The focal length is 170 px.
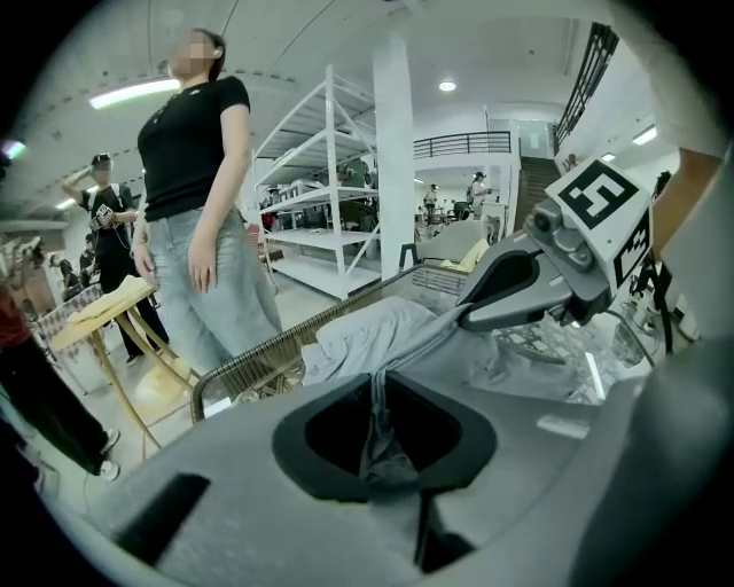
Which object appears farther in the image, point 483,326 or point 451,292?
point 451,292

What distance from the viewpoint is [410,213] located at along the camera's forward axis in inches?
53.18

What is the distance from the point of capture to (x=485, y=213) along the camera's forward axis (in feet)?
7.66

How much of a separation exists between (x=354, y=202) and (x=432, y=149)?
5.42 metres

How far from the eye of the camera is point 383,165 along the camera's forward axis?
46.55 inches

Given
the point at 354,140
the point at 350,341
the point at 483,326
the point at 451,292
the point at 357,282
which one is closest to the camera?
the point at 483,326

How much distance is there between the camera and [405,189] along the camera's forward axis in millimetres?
1250

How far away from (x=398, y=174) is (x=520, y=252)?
4.454 ft

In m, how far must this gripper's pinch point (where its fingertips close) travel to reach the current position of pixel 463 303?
0.11

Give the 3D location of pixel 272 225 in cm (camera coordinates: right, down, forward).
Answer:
(-288.8, -191.7, 447.8)

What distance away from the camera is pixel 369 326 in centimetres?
18.9

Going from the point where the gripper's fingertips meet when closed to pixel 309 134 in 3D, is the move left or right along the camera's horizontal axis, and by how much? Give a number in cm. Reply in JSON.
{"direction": "left", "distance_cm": 70.1}

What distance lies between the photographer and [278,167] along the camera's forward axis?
1.39 m

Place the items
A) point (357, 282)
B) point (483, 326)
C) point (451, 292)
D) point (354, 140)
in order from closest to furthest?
point (483, 326) → point (451, 292) → point (354, 140) → point (357, 282)

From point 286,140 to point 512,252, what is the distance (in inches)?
96.26

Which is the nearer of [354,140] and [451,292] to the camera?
[451,292]

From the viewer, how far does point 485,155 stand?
3990 mm

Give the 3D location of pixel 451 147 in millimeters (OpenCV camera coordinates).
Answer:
(2695, -4823, 4487)

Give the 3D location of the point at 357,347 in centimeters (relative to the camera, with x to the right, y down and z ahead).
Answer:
(-1.3, 5.7, 16.4)

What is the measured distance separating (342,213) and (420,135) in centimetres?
581.5

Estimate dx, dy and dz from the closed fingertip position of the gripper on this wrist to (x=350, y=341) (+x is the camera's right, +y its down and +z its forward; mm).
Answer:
(-29, -2, 61)

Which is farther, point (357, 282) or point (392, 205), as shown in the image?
point (357, 282)

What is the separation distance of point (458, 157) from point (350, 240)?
5.91m

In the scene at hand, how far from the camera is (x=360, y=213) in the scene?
1.98 m

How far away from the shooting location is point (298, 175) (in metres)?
1.91
